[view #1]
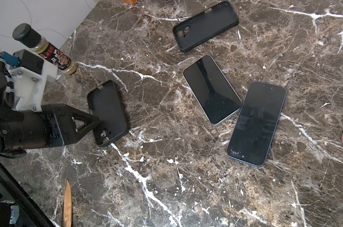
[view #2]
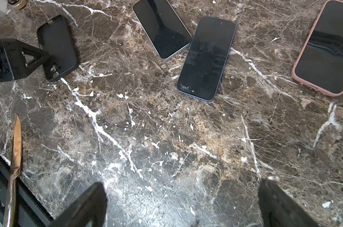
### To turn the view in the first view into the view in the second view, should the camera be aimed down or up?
down

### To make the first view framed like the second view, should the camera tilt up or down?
down

